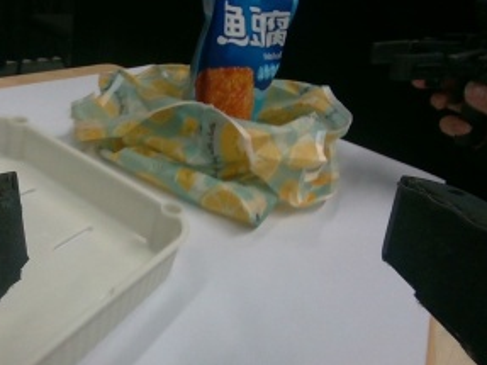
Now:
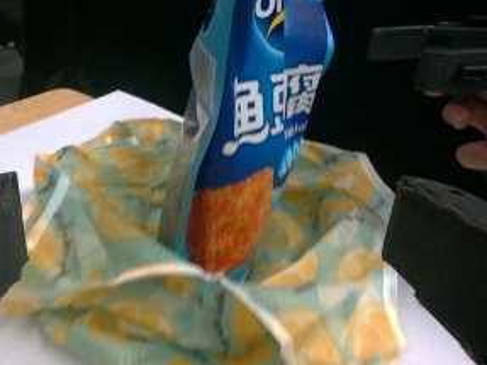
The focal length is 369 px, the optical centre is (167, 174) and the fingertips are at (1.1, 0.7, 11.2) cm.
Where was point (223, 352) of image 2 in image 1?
[214, 169]
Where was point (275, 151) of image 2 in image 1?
[254, 58]
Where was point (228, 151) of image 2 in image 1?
[220, 42]
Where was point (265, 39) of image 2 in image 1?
out of view
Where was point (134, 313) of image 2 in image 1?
[160, 144]
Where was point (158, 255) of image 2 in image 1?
[176, 101]
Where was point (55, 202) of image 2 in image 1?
[114, 86]
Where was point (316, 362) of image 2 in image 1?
[266, 158]
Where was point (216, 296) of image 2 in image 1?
[209, 124]
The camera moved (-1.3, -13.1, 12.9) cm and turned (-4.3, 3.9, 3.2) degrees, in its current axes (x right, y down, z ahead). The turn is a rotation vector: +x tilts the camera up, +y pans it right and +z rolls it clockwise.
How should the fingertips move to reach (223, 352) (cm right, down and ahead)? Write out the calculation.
Same point in image 1: (214, 169)
Lens distortion: small
Corrected for the turn = (214, 169) rotated by (4.3, -3.9, -3.2) degrees = (188, 139)
Shift in y = 139 - 352 = -213 px
Pixels from centre = 139 - 174 = -35 px
Depth = (focal length * move down - pixels from centre * move ahead) / shift = (369 * (-13.1) - (-35) * 12.9) / (-213) = (-4833.9 - (-451.5)) / (-213) = -4382.4 / (-213) = 20.6 cm
Right of the camera = (x - centre x) * depth / focal length = (223 - 167) * 20.6 / 369 = 3.1 cm
Down from the camera = (y - centre y) * depth / focal length = (352 - 174) * 20.6 / 369 = 9.9 cm
Offset = (right, down, depth) - fingertips = (3.1, 9.9, 20.6) - (1.1, 0.7, 11.2) = (2.0, 9.2, 9.4) cm
Would the fingertips close on that exact spot? no
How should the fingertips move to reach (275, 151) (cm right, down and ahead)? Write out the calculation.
Same point in image 1: (254, 58)
Lens distortion: small
Corrected for the turn = (254, 58) rotated by (4.3, -3.9, -3.2) degrees = (222, 24)
Shift in y = 24 - 151 = -127 px
Pixels from centre = 24 - 174 = -150 px
Depth = (focal length * move down - pixels from centre * move ahead) / shift = (369 * (-13.1) - (-150) * 12.9) / (-127) = (-4833.9 - (-1935)) / (-127) = -2898.9 / (-127) = 22.8 cm
Right of the camera = (x - centre x) * depth / focal length = (275 - 167) * 22.8 / 369 = 6.7 cm
Down from the camera = (y - centre y) * depth / focal length = (151 - 174) * 22.8 / 369 = -1.4 cm
Offset = (right, down, depth) - fingertips = (6.7, -1.4, 22.8) - (1.1, 0.7, 11.2) = (5.6, -2.1, 11.6) cm
Would the fingertips close on that exact spot? no
